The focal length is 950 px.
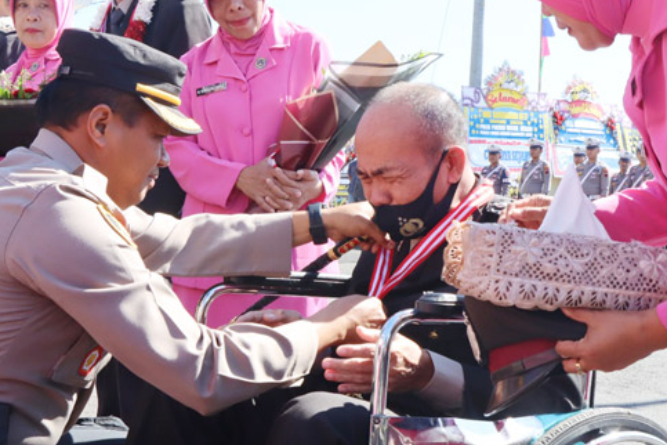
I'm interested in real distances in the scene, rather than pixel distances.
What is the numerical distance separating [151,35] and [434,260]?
1843 millimetres

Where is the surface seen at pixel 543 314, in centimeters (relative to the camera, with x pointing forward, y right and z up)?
(157, 35, -15)

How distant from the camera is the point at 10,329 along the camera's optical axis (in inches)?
74.1

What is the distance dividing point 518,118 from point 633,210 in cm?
2472

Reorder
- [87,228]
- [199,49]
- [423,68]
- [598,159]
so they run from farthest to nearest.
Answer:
[598,159], [199,49], [423,68], [87,228]

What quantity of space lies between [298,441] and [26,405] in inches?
22.5

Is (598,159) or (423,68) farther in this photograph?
(598,159)

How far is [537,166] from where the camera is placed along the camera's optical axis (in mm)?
22029

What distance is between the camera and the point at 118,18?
13.3ft

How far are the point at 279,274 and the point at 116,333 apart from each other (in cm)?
103

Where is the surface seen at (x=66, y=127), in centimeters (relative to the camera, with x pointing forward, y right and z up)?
(212, -60, 21)

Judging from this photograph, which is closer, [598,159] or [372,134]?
[372,134]

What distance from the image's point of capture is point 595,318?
1521mm

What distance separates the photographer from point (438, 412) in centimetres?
242

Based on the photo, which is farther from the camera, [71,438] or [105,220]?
[71,438]

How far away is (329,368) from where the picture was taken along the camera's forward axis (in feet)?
7.33

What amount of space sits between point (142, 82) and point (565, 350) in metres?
1.13

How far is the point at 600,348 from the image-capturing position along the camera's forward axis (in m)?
1.50

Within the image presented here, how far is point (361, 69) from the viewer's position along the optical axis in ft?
10.1

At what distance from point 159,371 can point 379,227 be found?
3.51 feet

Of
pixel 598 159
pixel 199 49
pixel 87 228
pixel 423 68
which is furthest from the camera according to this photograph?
pixel 598 159

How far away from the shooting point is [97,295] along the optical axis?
6.01 feet

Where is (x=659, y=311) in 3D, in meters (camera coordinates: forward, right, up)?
(1.44, 0.49, -0.13)
